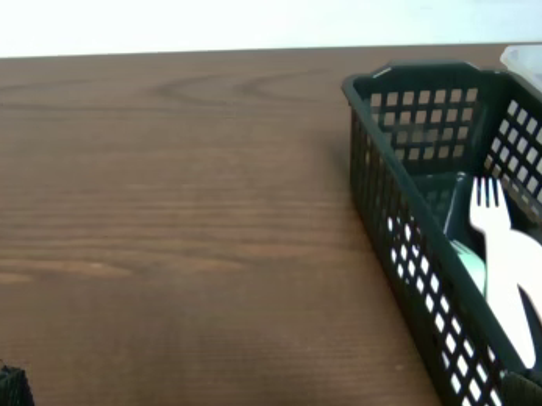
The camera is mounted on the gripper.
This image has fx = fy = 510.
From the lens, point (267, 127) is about 46 cm away.
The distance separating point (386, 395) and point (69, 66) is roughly 48 cm.
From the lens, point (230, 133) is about 45 cm away.
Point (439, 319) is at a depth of 24 cm.
